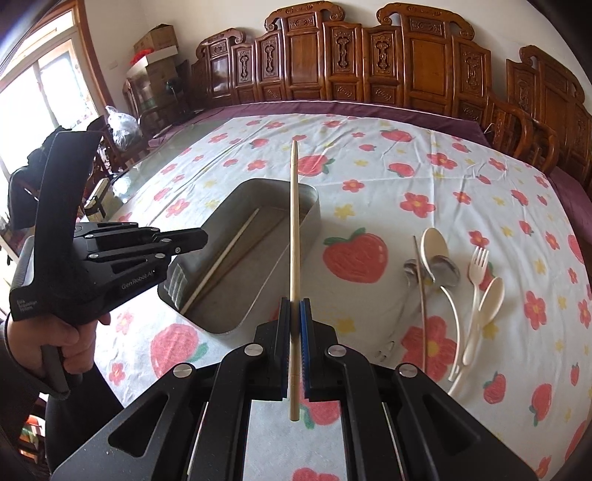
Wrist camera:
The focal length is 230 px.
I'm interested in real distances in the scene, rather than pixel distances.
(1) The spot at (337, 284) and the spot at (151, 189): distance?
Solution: 524 mm
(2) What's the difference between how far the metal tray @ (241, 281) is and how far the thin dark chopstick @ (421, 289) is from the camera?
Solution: 60 mm
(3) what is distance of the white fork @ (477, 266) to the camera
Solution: 219 mm
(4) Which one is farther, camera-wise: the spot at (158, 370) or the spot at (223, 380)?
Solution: the spot at (158, 370)
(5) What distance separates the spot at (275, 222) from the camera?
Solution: 324 mm
